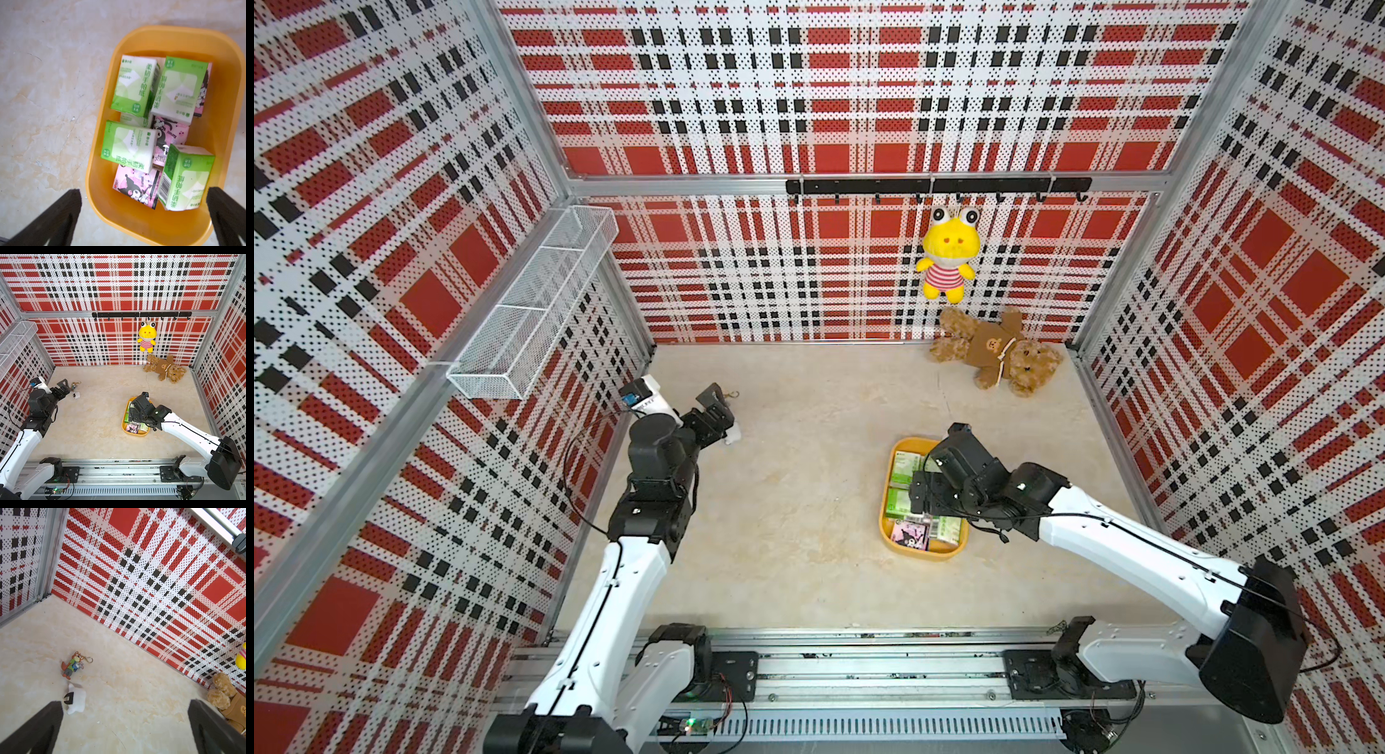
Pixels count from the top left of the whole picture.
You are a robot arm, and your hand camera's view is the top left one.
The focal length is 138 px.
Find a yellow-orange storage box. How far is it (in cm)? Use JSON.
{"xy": [238, 85], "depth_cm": 15.6}
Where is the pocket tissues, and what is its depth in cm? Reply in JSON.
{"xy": [135, 85], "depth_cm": 18.3}
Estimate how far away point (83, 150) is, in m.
0.268
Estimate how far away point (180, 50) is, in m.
0.200
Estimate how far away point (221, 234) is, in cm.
8.1
